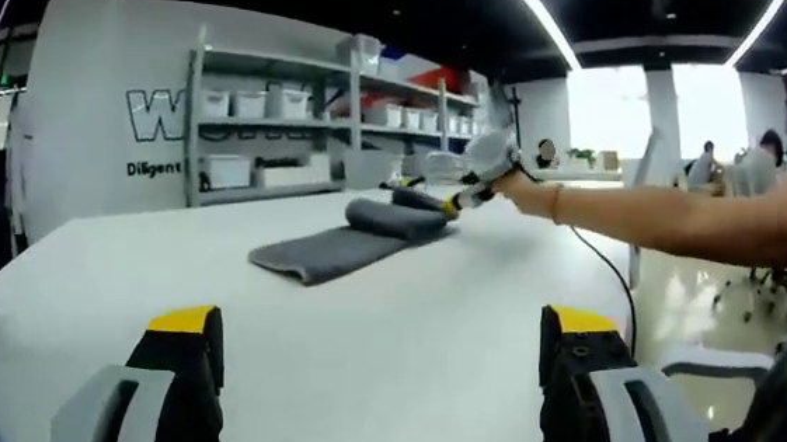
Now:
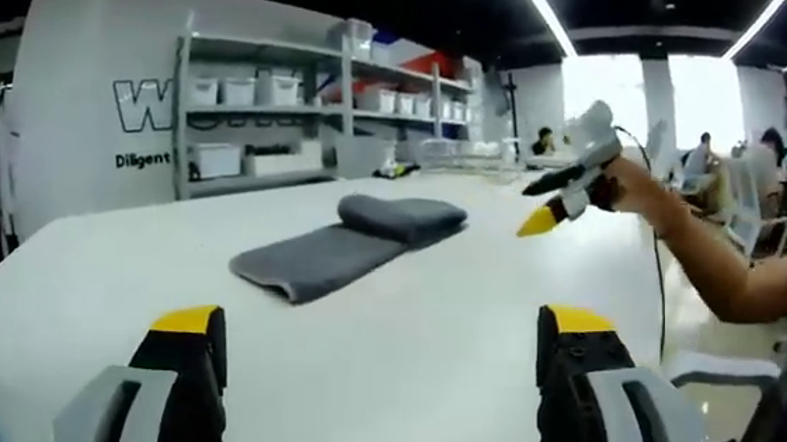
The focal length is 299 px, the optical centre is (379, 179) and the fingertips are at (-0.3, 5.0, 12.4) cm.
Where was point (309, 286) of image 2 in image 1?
[321, 271]
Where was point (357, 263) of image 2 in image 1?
[363, 254]
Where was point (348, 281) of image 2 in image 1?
[356, 267]
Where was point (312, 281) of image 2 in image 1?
[323, 267]
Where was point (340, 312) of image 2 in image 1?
[346, 300]
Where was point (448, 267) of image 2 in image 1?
[448, 263]
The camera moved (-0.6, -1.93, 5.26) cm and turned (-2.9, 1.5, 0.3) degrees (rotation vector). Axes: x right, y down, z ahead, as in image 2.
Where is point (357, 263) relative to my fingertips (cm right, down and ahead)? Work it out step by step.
Match in image 1: (363, 254)
Lens distortion: small
Corrected for the turn = (363, 254) rotated by (2.9, -1.5, -0.3) degrees = (356, 238)
Parallax in y = 238 - 263 = -25 px
Pixels from centre = 238 - 179 = 59 px
Depth = (focal length * move down - pixels from centre * move ahead) / parallax = (299 * (-1.93) - 59 * 5.26) / (-25) = (-577.07 - 310.34) / (-25) = -887.41 / (-25) = 35.5 cm
Right of the camera ~ -2.8 cm
Down from the camera ~ 10.2 cm
Offset = (right, down, depth) - fingertips = (-2.8, 10.2, 35.5) - (-0.3, 5.0, 12.4) = (-2.5, 5.2, 23.1) cm
Between the fingers? no
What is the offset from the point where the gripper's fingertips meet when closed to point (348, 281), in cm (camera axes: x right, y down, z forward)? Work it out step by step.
Match in image 1: (356, 267)
Lens distortion: small
Corrected for the turn = (356, 267) rotated by (2.9, -1.5, -0.3) degrees = (349, 251)
Parallax in y = 251 - 281 = -30 px
Pixels from centre = 251 - 179 = 72 px
Depth = (focal length * move down - pixels from centre * move ahead) / parallax = (299 * (-1.93) - 72 * 5.26) / (-30) = (-577.07 - 378.72) / (-30) = -955.79 / (-30) = 31.9 cm
Right of the camera ~ -3.5 cm
Down from the camera ~ 11.3 cm
Offset = (right, down, depth) - fingertips = (-3.5, 11.3, 31.9) - (-0.3, 5.0, 12.4) = (-3.2, 6.3, 19.5) cm
Between the fingers? no
